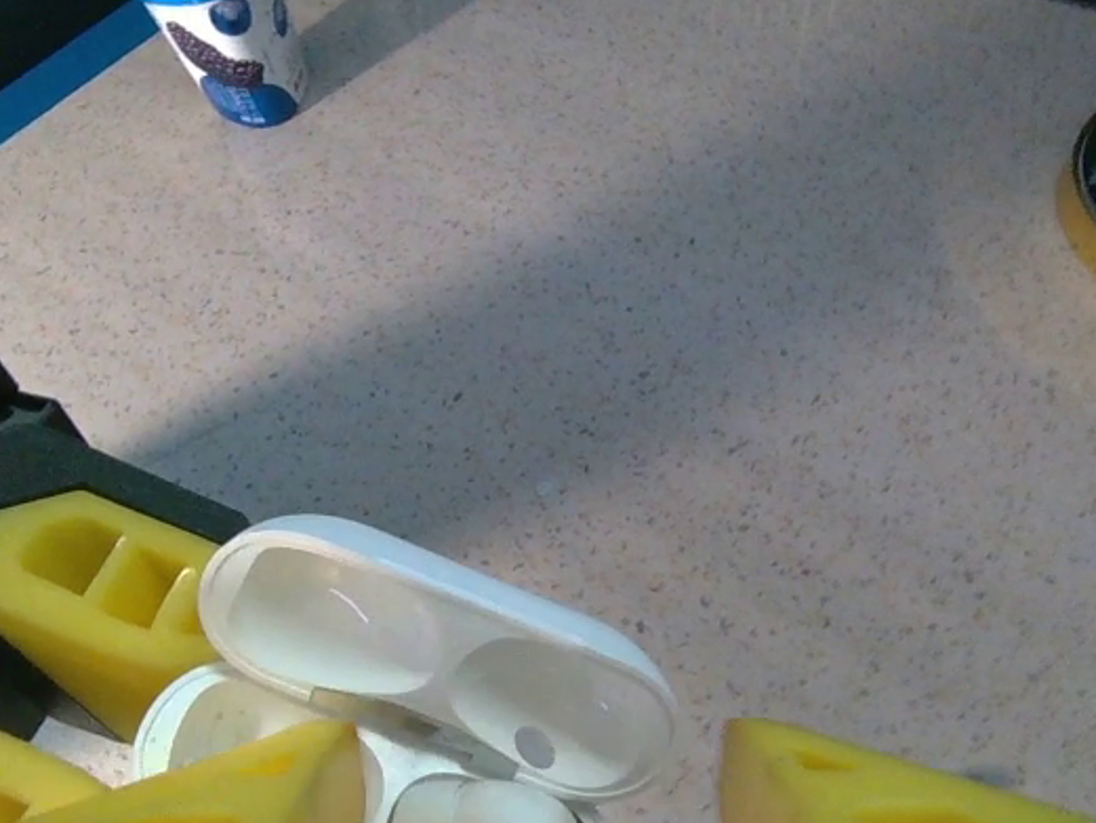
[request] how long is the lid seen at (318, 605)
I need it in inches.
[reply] 2.3in
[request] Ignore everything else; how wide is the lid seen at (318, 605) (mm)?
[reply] 19mm
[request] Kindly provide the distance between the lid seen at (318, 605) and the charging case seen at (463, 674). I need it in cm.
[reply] 1.9cm
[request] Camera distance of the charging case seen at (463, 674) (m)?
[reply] 0.097m
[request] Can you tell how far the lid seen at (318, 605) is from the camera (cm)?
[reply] 9.6cm
